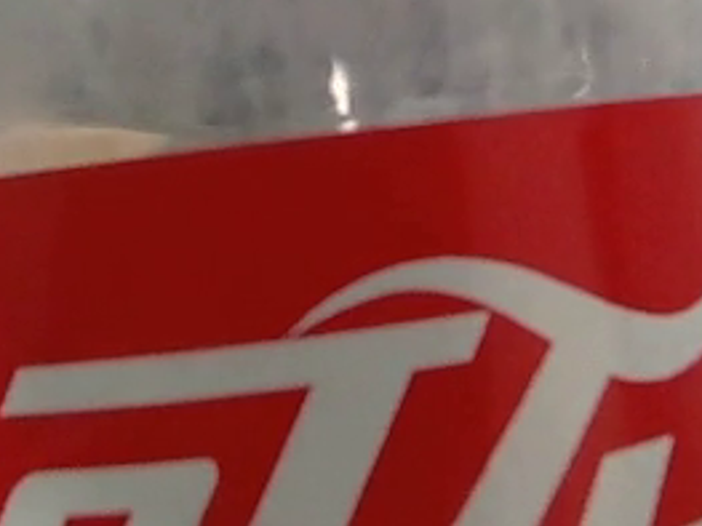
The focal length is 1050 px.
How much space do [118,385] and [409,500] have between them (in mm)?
15

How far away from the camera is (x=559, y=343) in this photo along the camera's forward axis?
5.4cm

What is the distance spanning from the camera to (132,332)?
2.02 inches

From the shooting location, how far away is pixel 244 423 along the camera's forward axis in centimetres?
5.2

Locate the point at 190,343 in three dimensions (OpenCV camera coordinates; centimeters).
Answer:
(-0.8, 0.4, 5.1)

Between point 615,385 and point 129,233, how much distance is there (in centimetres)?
2.6

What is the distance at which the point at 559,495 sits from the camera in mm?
54

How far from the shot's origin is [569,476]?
0.055 metres

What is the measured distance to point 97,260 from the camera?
0.051m

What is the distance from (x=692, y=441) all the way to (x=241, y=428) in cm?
2.5

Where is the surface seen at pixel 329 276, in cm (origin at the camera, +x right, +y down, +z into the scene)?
(-0.1, 0.1, 5.1)

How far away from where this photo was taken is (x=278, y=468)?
0.052 metres

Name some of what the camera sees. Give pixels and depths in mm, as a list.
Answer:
- cola bottle [294, 391]: 51 mm

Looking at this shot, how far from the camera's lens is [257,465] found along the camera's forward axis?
52mm
